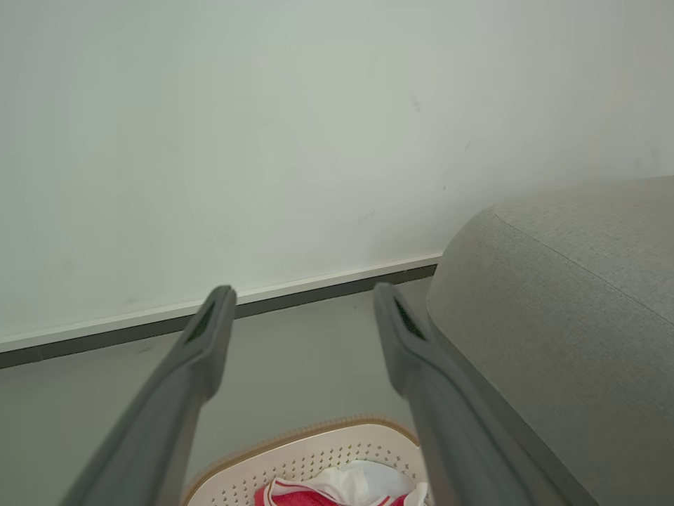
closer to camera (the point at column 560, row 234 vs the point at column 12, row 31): The point at column 12, row 31
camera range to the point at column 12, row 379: 510 mm
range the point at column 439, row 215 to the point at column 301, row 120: 428 mm
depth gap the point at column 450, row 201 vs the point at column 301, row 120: 276 mm
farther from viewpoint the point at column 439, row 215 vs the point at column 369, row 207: The point at column 439, row 215
